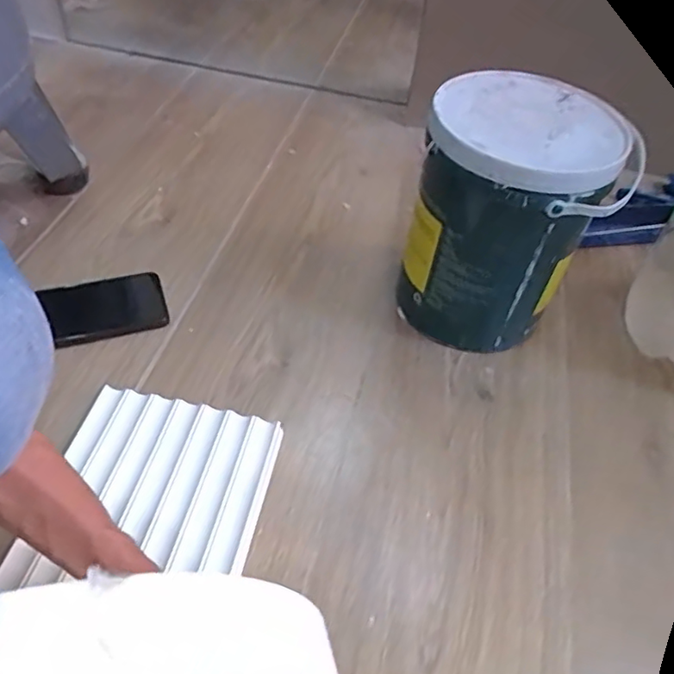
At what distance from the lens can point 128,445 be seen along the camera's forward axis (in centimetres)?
55.8

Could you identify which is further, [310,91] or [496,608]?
[310,91]

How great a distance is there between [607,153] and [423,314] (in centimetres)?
23.7

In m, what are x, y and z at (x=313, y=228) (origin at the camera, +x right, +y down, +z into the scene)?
(-0.032, -0.146, 0.808)

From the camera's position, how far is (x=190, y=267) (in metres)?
0.69

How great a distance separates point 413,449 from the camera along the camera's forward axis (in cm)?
58.2

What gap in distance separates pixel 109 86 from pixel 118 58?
146 mm

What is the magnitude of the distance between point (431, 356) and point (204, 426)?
9.96 inches

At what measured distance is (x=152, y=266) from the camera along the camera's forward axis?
2.280ft

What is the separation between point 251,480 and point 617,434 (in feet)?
1.25

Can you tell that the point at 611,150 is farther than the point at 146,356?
No

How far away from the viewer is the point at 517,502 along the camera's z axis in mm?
563

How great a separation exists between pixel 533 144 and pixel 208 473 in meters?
0.42

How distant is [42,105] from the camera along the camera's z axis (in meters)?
0.69

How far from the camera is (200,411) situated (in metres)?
0.56

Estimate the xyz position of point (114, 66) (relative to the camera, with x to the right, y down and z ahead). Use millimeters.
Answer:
(-386, -468, 1035)

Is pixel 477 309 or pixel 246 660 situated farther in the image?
pixel 477 309

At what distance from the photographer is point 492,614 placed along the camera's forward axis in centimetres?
47.3

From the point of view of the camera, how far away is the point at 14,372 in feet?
0.64

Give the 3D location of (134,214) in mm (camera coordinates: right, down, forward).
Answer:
(-258, -157, 763)

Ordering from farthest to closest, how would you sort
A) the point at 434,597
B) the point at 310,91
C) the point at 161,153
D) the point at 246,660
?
the point at 310,91 > the point at 161,153 > the point at 434,597 > the point at 246,660

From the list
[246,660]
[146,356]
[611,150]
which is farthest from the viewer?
[146,356]

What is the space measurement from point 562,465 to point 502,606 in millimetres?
176
